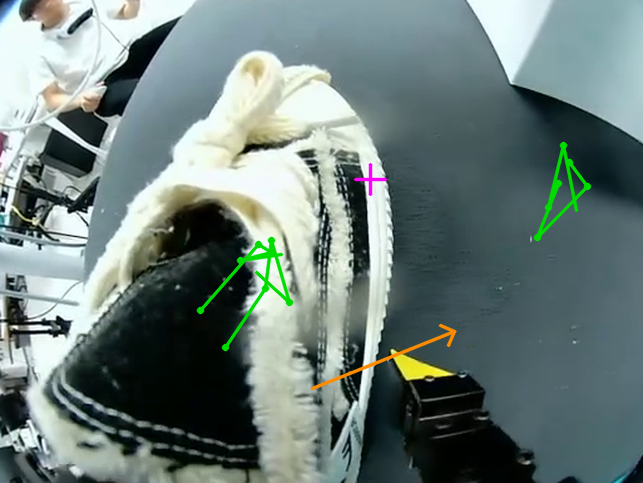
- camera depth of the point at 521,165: 0.124 m
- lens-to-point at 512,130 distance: 0.129 m
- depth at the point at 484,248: 0.122 m
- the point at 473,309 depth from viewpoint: 0.118 m
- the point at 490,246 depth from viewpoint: 0.122 m
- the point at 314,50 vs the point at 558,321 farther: The point at 314,50
